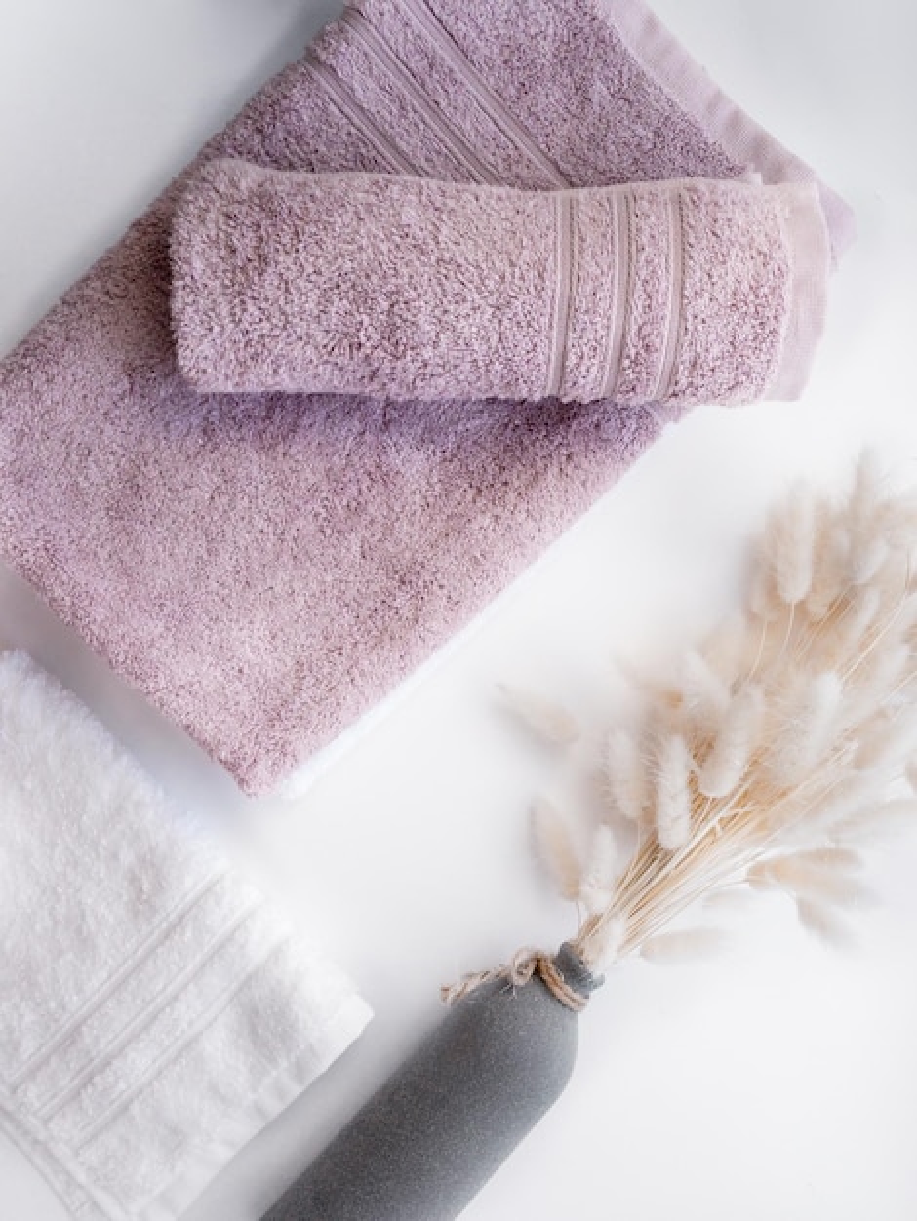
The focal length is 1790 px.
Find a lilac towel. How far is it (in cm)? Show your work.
Location: (494, 289)
Edges: (172, 277), (822, 295)
Span in pixels = sqrt((822 - 172)^2 + (295 - 277)^2) = 650 px
True span ≈ 26.6 cm
Distance = focal length * true span / span in pixels = 1790 * 26.6 / 650 = 73.3 cm
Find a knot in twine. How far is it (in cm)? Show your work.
Location: (519, 978)
Edges: (441, 987), (588, 997)
Span in pixels = sqrt((588 - 441)^2 + (997 - 987)^2) = 147 px
True span ≈ 6.6 cm
Distance = focal length * true span / span in pixels = 1790 * 6.6 / 147 = 80.4 cm
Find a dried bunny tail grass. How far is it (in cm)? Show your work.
Location: (804, 728)
Edges: (779, 787), (828, 671)
Span in pixels = sqrt((828 - 779)^2 + (787 - 671)^2) = 126 px
True span ≈ 5.4 cm
Distance = focal length * true span / span in pixels = 1790 * 5.4 / 126 = 76.7 cm
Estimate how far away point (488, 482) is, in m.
0.788
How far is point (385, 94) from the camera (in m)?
0.776
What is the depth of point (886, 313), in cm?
85.6
